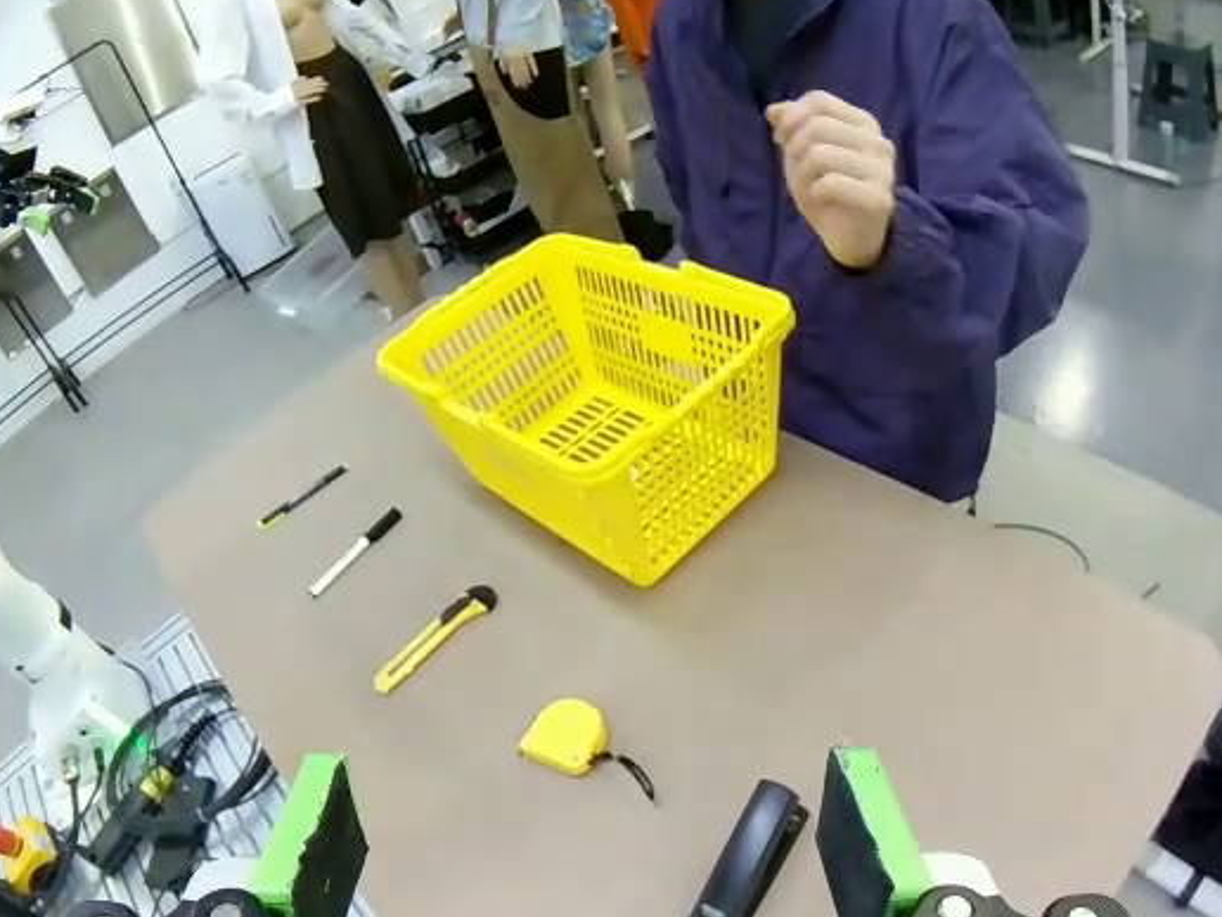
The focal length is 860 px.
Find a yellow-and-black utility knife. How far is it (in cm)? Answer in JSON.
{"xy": [436, 638], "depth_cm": 79.7}
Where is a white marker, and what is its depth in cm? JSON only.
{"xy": [354, 550], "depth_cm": 93.3}
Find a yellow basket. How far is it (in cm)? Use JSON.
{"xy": [595, 392], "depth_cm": 99.4}
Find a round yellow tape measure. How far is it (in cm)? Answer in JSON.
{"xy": [569, 738], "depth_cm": 66.4}
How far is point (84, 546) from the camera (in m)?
2.859
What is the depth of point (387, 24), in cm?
251.6
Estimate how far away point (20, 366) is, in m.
3.775
